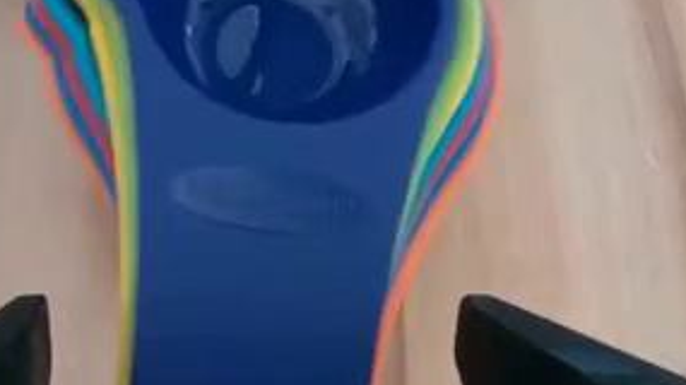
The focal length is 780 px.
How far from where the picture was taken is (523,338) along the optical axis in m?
0.096

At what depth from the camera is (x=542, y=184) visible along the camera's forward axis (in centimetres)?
20.9

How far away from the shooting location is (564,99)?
21.9cm

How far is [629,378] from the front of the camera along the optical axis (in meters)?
0.086

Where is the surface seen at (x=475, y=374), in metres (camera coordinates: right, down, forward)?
(0.017, 0.024, 0.107)

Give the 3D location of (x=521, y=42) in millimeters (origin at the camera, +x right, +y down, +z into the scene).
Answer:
(46, -41, 223)

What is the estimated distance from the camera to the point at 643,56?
0.229 meters

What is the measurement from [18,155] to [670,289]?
16.2cm

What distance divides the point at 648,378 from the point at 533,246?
11.8 cm

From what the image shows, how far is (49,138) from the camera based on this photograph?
0.185 meters

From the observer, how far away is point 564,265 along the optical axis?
7.98 inches

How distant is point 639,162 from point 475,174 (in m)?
0.043

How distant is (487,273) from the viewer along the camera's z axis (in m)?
0.198

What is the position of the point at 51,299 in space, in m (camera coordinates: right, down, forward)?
(-0.067, 0.025, 0.172)

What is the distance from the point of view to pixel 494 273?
198 mm
